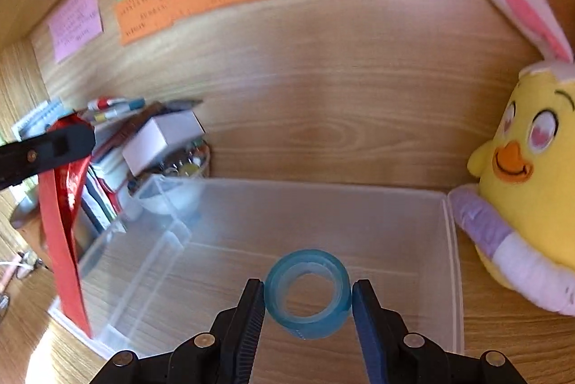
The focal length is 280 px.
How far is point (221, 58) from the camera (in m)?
0.25
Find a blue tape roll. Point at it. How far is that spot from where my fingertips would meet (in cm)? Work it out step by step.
Where the fingertips would meet: at (308, 296), depth ≈ 12.9 cm
Blue tape roll: at (300, 263), depth ≈ 12.8 cm
Forward = object depth - fingertip depth = 12.8 - 12.9 = -0.1 cm
Right of the fingertips ≈ -0.4 cm
Down from the fingertips ≈ -1.6 cm
Straight-line distance = √(forward² + right² + down²) = √((-0.1)² + (-0.4)² + (-1.6)²) = 1.7 cm
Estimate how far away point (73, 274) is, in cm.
11.1
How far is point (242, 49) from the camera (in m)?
0.24
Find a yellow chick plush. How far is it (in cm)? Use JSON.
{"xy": [542, 192], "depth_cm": 11.9}
